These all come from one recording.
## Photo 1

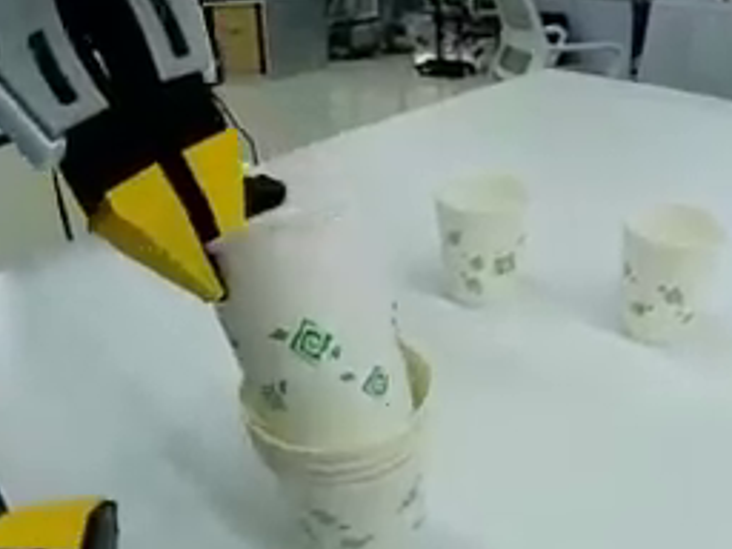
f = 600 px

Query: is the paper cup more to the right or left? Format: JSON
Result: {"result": "right"}
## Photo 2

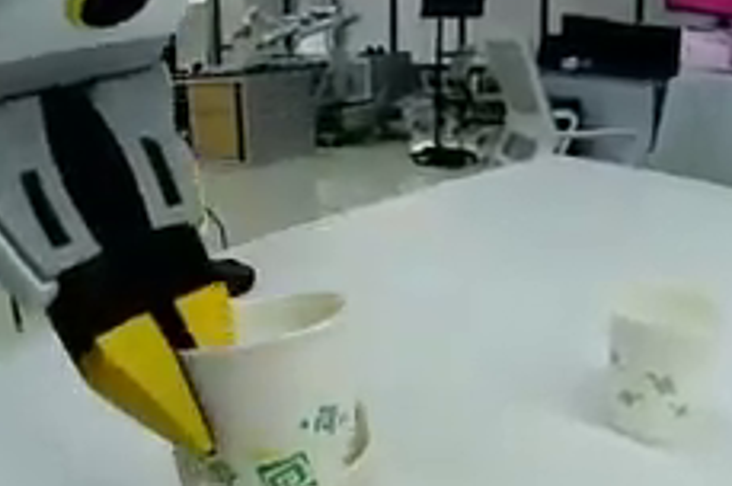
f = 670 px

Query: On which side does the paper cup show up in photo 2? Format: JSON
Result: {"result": "right"}
